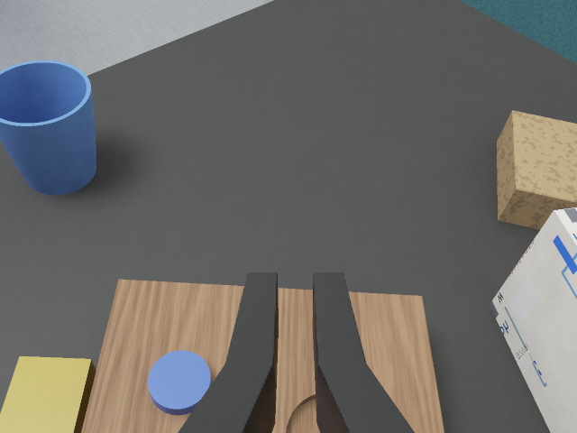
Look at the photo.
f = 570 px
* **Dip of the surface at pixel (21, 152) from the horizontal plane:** 83°
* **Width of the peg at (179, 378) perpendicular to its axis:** 2.5 cm
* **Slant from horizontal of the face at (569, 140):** 0°
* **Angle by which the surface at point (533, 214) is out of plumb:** 0°
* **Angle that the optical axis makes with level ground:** 50°
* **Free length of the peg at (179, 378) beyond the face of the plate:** 0.6 cm
